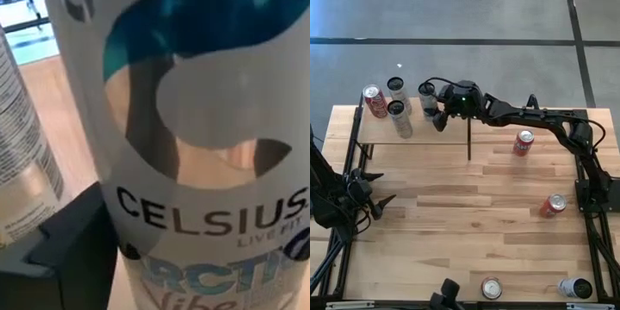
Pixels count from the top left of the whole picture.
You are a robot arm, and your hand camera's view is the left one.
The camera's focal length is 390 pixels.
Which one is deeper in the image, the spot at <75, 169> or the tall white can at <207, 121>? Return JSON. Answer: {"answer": "spot at <75, 169>"}
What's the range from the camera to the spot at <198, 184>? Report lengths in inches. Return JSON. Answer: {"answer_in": 2.6}
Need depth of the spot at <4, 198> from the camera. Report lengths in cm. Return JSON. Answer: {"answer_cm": 16.1}
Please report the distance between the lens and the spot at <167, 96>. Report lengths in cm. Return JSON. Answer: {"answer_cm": 5.6}
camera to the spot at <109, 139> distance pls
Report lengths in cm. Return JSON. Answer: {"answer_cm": 6.8}
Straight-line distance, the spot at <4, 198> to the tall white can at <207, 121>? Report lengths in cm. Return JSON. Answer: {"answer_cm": 12.6}
